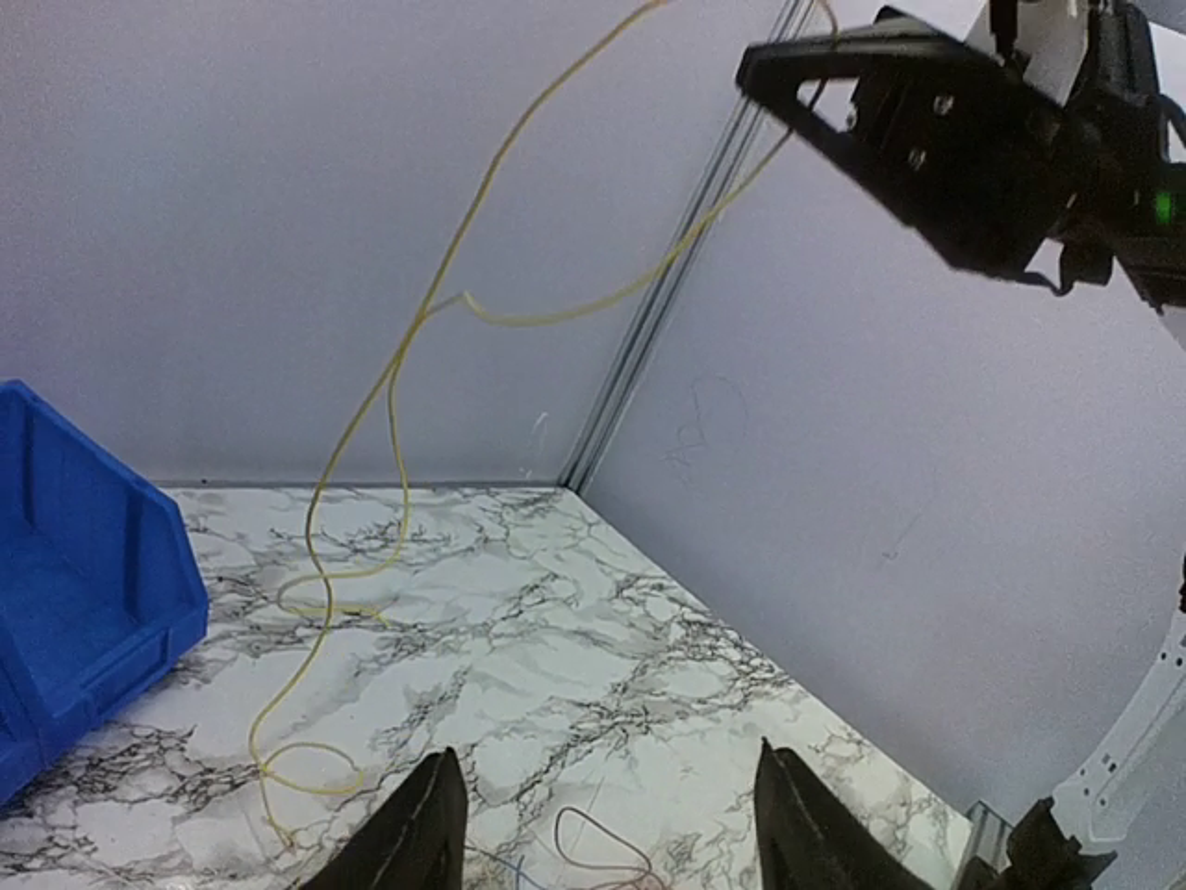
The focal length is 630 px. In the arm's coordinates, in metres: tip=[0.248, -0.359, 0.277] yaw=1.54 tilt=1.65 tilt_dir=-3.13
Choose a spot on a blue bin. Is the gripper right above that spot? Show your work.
Blue bin: at (104, 603)
Going straight down, the gripper lands: below the image
Error right in the image ≈ -0.274 m
Error up in the image ≈ 0.212 m
Image right, in the arm's axes = (cos(yaw), sin(yaw)) = (cos(1.54), sin(1.54)) = (0.031, 1.000)
Image up, in the arm's axes = (-sin(yaw), cos(yaw)) = (-1.000, 0.031)
Move = error right × image right + error up × image up = -0.274 × (0.031, 1.000) + 0.212 × (-1.000, 0.031) = (-0.220, -0.267) m
Goal = tip + move = (0.248, -0.359) + (-0.220, -0.267) = (0.028, -0.626) m
Distance to move = √((-0.220)² + (-0.267)²) = 0.346 m
Lined up (within 0.02 m)? 0.346 ≥ 0.02, so no
